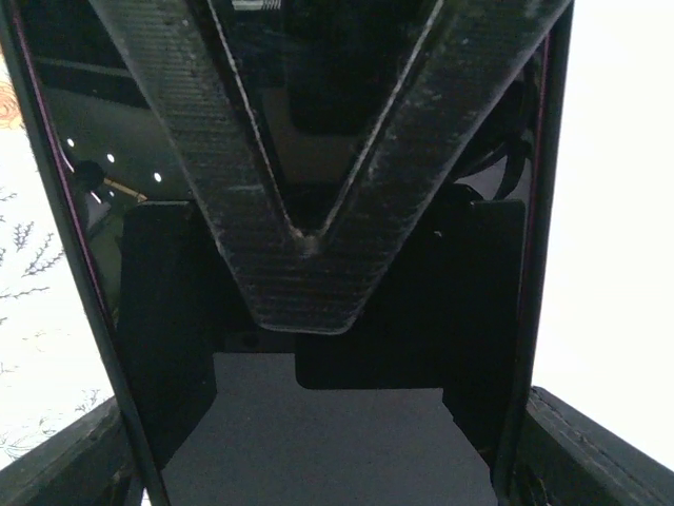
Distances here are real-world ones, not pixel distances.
distance from the spot at pixel <1, 271> to the spot at pixel <97, 373> is roughly 0.065 m
The depth of the spot at pixel <97, 373> is 0.215 m.
A string stretched from the spot at pixel <36, 349> to the spot at pixel <566, 355> would measure 0.419 m.
From the lens, the spot at pixel <1, 271> is about 0.201 m away.
Between the spot at pixel <566, 355> and the spot at pixel <36, 349>, the one that comes first in depth is the spot at pixel <36, 349>.
Ranking the spot at pixel <383, 188> and the spot at pixel <632, 141> by depth, the farther comes out as the spot at pixel <632, 141>.
The depth of the spot at pixel <137, 432> is 0.086 m.
